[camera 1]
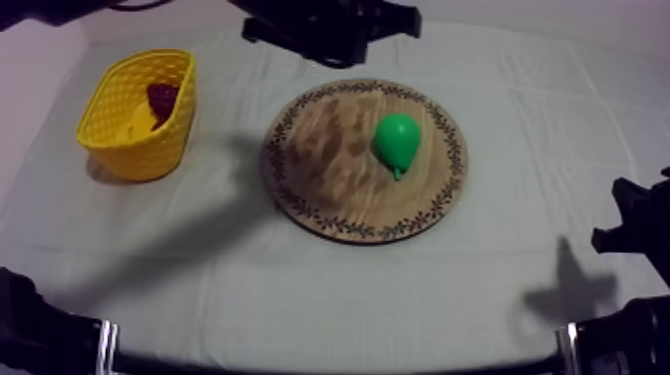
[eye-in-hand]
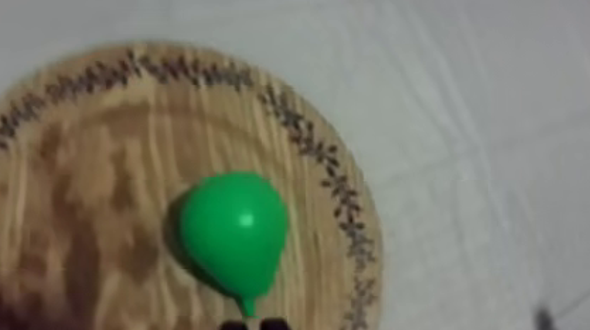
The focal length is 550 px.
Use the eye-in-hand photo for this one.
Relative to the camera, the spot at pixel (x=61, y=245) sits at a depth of 335 mm.
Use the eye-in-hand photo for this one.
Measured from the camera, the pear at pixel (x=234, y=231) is 323 mm away.
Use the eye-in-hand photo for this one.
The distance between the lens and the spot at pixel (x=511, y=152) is 490 mm.
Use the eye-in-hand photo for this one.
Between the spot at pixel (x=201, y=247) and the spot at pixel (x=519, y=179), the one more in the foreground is the spot at pixel (x=201, y=247).
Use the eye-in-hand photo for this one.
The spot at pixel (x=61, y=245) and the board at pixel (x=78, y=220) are 21 mm apart.
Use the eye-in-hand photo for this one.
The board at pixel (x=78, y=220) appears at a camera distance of 344 mm.
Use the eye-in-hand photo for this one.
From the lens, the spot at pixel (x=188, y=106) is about 393 mm away.
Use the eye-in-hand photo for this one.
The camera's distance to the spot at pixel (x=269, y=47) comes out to 438 mm.
